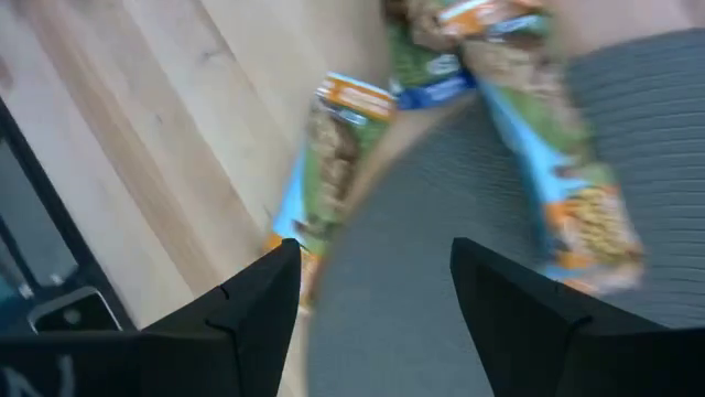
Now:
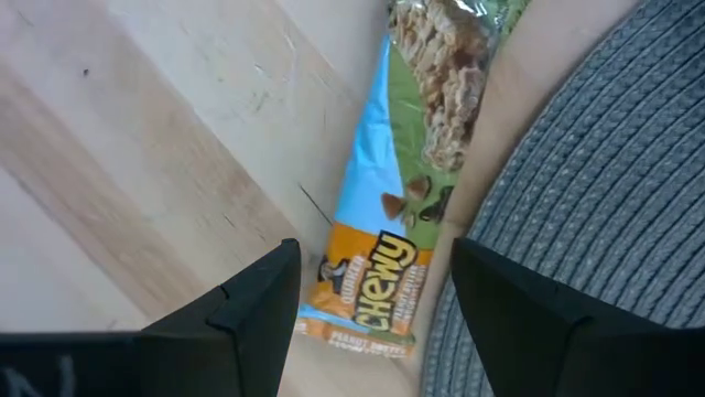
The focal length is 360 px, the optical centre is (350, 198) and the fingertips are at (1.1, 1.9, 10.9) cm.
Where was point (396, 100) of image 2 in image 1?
[305, 172]
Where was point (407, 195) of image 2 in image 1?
[305, 220]
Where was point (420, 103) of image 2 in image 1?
[317, 175]
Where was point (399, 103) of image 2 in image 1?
[306, 172]
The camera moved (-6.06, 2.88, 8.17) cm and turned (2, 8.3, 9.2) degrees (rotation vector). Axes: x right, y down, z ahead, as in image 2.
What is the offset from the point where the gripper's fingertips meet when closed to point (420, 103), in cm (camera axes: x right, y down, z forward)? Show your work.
Match in image 1: (317, 175)
Lens distortion: small
Corrected for the turn = (317, 175) rotated by (-2, -8.3, -9.2) degrees = (261, 197)
Disparity in x = 261 - 420 = -159 px
Pixels from centre = 261 - 350 = -89 px
Depth = (focal length × move right - pixels from centre × move ahead) / disparity = (360 × (-6.06) - (-89) × 8.17) / (-159) = (-2181.6 - (-727.13)) / (-159) = -1454.47 / (-159) = 9.1 cm
Right of the camera = (x - centre x) × depth / focal length = (420 - 350) × 9.1 / 360 = 1.8 cm
Down from the camera = (y - centre y) × depth / focal length = (103 - 198) × 9.1 / 360 = -2.4 cm
From the fingertips = (right, down, depth) - fingertips = (1.8, -2.4, 9.1) - (1.1, 1.9, 10.9) = (0.7, -4.3, -1.8) cm
Would closing now pinch that exact spot? no
